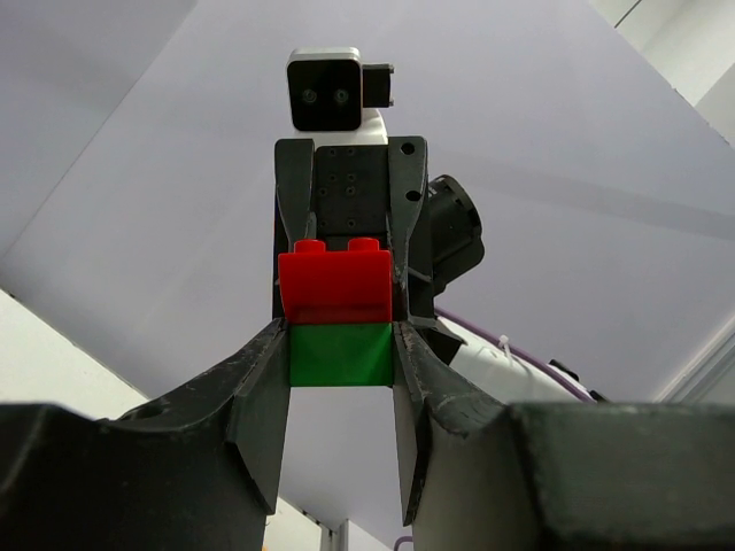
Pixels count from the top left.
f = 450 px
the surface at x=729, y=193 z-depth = 30.2 inches.
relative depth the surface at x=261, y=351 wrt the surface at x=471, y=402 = 1.2 inches.
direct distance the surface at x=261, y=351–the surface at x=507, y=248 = 27.8 inches.
